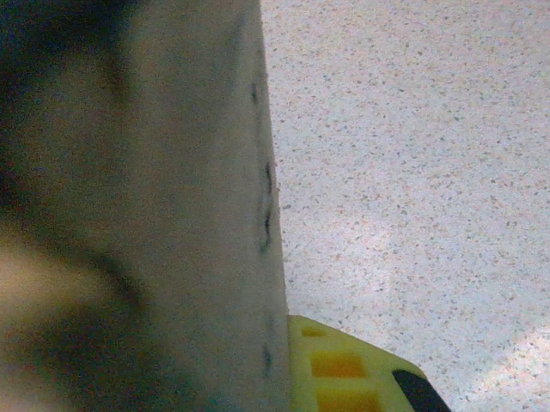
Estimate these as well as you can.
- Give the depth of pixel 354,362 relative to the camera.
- Roughly 7.1 cm.
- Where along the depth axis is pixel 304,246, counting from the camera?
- Roughly 27.8 cm.
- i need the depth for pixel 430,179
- Roughly 29.8 cm.
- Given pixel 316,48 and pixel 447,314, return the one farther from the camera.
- Pixel 316,48.
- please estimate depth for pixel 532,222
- Roughly 29.5 cm.
